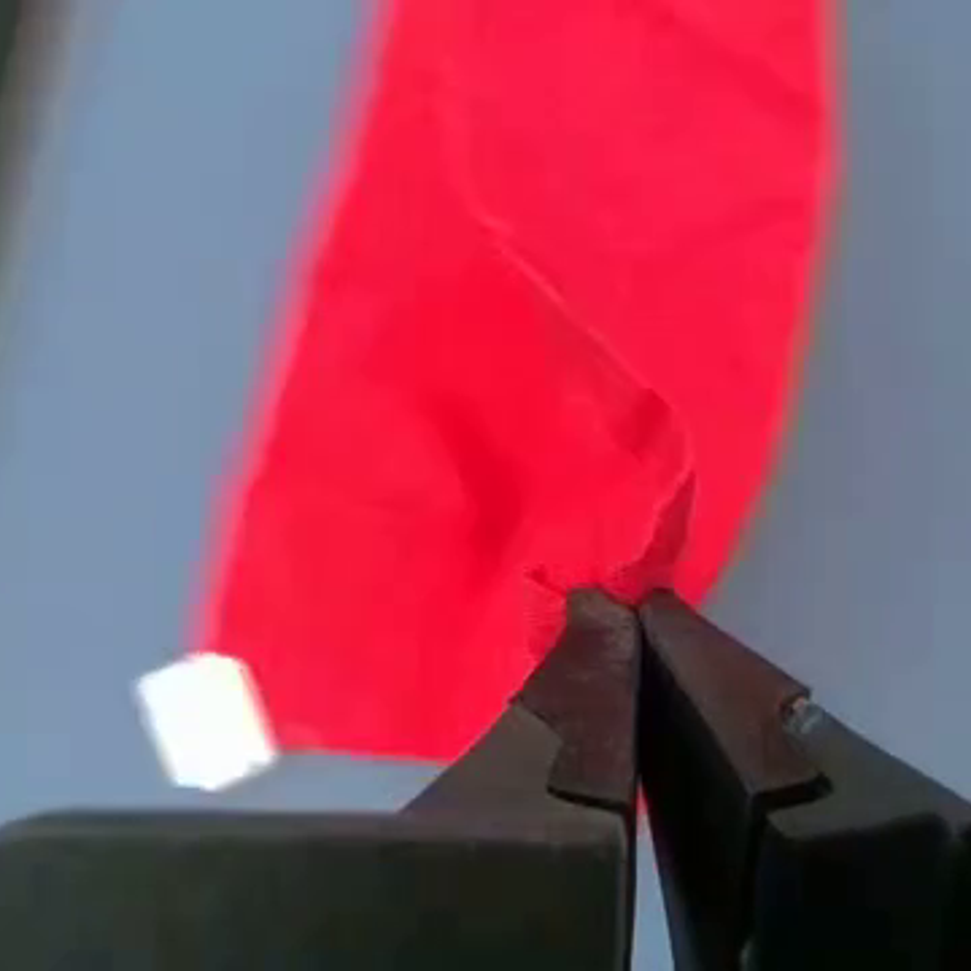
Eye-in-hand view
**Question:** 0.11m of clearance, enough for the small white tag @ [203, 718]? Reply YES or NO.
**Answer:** YES

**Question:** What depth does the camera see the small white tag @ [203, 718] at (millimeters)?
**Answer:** The depth is 381mm.

